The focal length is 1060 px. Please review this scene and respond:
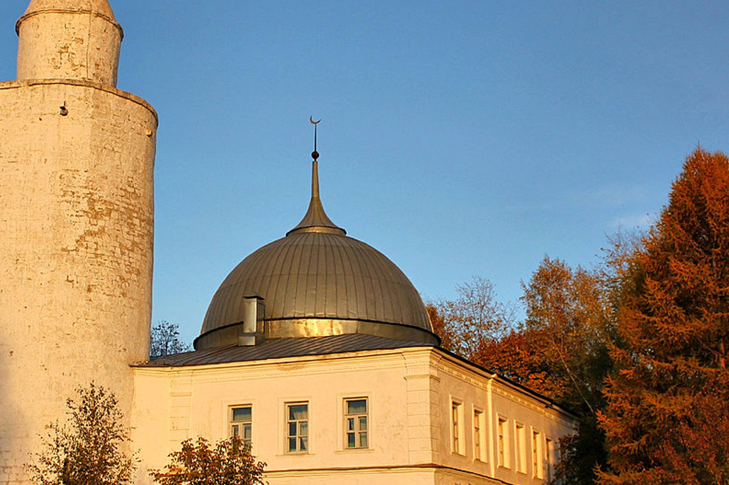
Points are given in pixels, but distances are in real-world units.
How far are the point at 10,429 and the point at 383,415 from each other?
959cm

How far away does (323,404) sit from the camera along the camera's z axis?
27444 mm

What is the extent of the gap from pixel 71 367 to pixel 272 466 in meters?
5.92

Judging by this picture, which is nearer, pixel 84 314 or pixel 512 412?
pixel 84 314

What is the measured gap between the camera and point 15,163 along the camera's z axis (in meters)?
28.2

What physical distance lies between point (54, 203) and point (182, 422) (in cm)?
689

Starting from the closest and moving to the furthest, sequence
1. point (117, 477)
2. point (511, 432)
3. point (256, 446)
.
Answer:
point (117, 477) → point (256, 446) → point (511, 432)

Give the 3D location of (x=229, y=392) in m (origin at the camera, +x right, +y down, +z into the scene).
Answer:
(-3.68, 4.10, 28.60)

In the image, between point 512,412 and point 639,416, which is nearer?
point 639,416

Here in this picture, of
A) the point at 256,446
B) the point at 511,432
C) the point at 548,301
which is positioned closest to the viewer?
the point at 256,446

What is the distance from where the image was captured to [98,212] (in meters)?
28.7

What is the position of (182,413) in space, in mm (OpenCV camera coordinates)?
(-5007, 4730, 28860)

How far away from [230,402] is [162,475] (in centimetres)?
708

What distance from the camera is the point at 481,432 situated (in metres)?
30.4

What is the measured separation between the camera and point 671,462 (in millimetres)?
23552

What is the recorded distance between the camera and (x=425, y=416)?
2608 cm

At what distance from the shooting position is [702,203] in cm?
2714

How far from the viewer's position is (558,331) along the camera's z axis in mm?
46867

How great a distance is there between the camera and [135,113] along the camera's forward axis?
30320 mm

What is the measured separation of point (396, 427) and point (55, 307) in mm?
9490

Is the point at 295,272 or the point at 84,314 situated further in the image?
the point at 295,272

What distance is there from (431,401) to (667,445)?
5.65 m

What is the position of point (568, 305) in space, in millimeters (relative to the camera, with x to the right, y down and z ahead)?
(9154, 2858, 47844)
